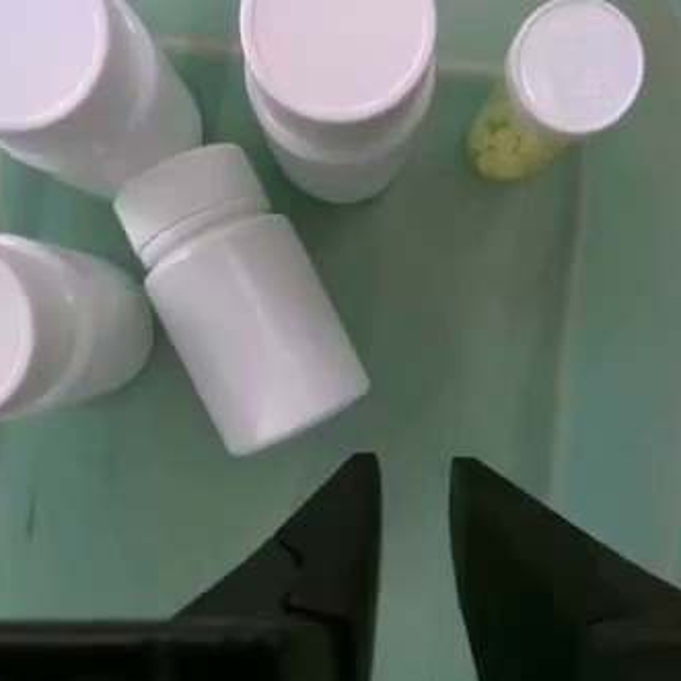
<question>Does the ray from the fingers go within 3.6cm of the basket near column 634, row 391? Return JSON.</question>
<answer>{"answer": false}</answer>
<question>what's the forward distance to the basket near column 634, row 391 from the fingertips along the gripper's pointing direction
Use centimeters. Return JSON.</question>
<answer>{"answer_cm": 9.1}</answer>
